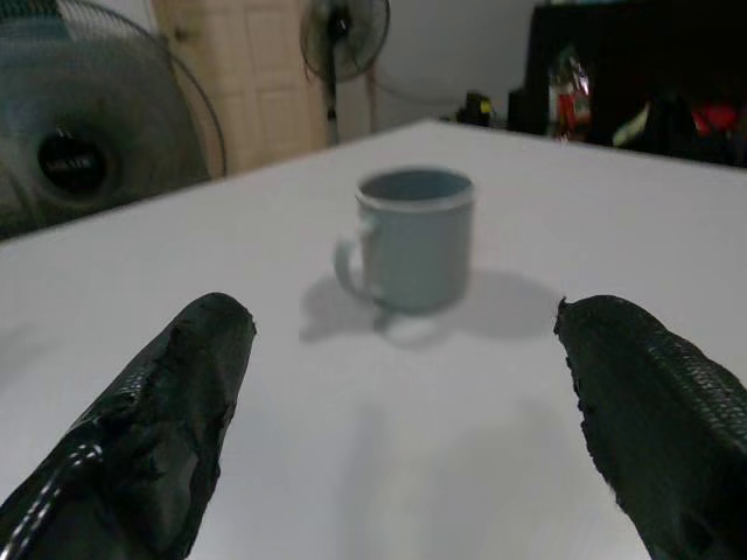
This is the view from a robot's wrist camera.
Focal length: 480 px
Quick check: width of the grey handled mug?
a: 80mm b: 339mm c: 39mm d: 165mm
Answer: a
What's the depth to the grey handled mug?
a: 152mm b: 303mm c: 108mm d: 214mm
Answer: b
